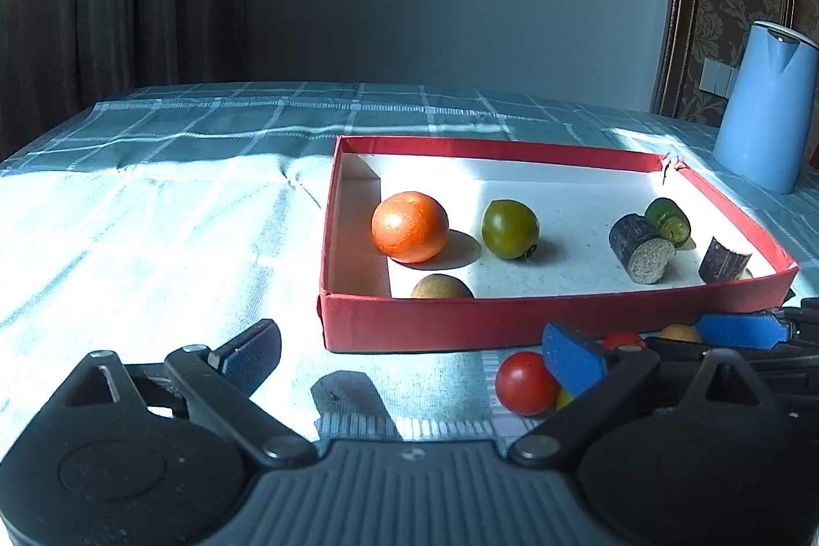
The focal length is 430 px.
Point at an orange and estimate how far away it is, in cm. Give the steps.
Pixel: (410, 224)
Opposite edges: (371, 227), (448, 227)
Apparent size = 448 - 371 = 77 px
Physical size ~ 4.2 cm
Distance from the camera = focal length * physical size / apparent size = 430 * 4.2 / 77 = 23.5 cm
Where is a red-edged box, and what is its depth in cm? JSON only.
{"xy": [575, 190], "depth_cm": 34.3}
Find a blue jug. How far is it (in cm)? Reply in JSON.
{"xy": [761, 139], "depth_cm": 43.8}
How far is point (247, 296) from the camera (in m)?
0.205
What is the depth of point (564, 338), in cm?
12.0
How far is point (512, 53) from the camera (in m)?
1.090
